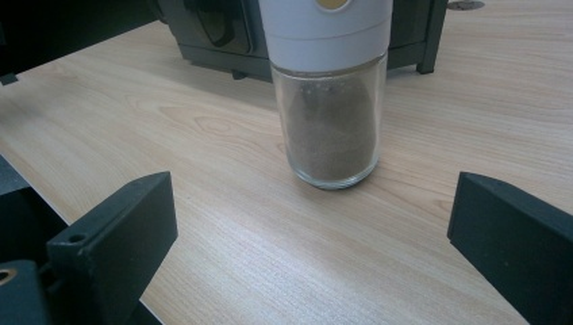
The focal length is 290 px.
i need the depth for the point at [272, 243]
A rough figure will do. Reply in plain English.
It's 168 millimetres away.
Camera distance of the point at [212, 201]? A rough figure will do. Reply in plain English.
Roughly 200 millimetres.
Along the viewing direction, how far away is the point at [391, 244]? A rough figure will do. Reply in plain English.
Roughly 157 millimetres from the viewpoint.
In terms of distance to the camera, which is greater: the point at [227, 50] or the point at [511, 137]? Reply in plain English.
The point at [227, 50] lies farther out.
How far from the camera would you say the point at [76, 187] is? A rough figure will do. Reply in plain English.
Looks like 233 millimetres.
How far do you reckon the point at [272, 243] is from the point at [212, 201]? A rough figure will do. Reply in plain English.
The distance is about 57 millimetres.
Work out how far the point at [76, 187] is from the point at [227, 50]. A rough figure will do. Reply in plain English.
Estimated: 198 millimetres.
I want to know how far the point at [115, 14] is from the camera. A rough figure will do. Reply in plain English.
Close to 616 millimetres.
